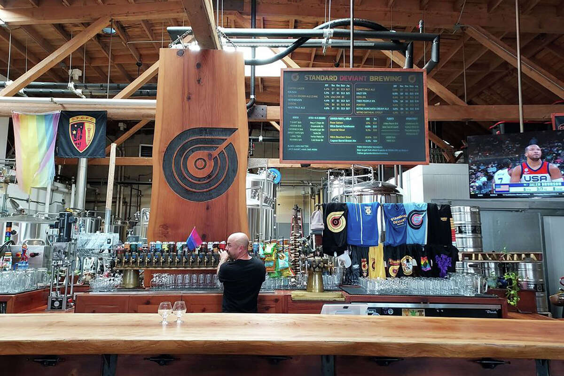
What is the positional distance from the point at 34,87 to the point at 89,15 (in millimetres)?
3861

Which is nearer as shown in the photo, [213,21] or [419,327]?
[419,327]

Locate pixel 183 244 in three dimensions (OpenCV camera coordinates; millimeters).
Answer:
(-1021, 587, 4238)

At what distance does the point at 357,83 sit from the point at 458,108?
3.27m

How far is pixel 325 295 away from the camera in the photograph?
4453mm

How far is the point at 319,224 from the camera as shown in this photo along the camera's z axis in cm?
580

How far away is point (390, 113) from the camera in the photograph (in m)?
4.69

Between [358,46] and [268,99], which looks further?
[268,99]

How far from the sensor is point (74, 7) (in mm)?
6695

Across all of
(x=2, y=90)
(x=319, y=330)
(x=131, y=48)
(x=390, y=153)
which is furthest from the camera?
(x=131, y=48)

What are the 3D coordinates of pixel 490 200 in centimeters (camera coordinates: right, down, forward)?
(389, 24, 761)

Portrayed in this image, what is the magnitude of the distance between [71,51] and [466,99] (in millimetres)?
9416

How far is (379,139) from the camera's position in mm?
4629

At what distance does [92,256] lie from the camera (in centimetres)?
600

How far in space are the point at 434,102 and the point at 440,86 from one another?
442 centimetres

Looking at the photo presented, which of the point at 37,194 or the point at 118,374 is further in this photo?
the point at 37,194

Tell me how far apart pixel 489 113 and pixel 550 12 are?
1.73m

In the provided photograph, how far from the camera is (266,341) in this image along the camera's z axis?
183 cm

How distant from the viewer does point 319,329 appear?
205cm

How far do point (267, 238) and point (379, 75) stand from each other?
22.6 feet

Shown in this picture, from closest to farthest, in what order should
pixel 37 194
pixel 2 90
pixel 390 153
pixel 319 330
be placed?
pixel 319 330, pixel 390 153, pixel 2 90, pixel 37 194

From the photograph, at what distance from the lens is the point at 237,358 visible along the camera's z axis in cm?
211

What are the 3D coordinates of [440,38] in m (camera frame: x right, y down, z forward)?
(3.06, -2.88, 7.89)
